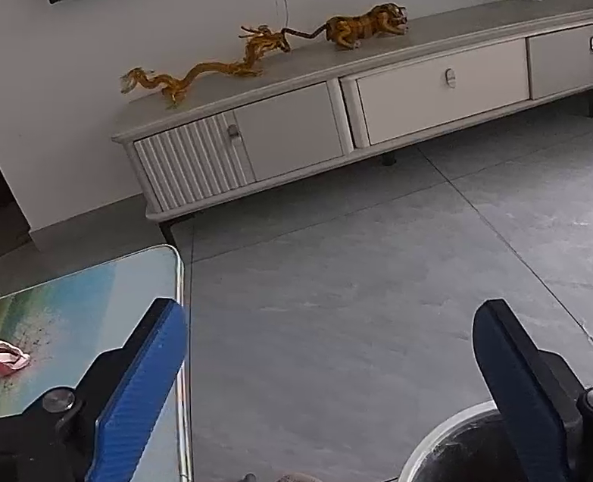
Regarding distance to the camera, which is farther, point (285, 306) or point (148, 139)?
point (148, 139)

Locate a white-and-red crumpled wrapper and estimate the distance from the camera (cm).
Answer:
(1,357), 40.7 cm

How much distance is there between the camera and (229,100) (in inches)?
46.41

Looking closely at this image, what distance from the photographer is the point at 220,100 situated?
1.18 metres

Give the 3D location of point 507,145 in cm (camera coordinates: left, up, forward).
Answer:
(-69.6, 30.7, 141.3)

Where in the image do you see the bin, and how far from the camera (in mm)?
[432,460], 462 mm

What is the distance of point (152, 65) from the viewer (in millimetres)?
1345

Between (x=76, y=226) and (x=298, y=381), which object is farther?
(x=76, y=226)

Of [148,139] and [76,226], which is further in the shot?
[76,226]

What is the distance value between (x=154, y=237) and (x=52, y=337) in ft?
3.56

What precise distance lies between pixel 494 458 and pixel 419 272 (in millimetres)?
598

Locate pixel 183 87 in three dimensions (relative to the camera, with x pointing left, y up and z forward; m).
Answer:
(0.333, 0.436, 1.276)

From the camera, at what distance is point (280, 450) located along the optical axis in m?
0.79

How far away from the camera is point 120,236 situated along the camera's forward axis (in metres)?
1.59

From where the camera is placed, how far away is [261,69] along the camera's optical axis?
129.4 centimetres

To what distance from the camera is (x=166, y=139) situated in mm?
1206

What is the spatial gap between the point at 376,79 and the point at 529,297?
70.7 centimetres

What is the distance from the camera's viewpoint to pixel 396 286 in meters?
1.06

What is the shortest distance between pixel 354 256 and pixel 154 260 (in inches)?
28.49
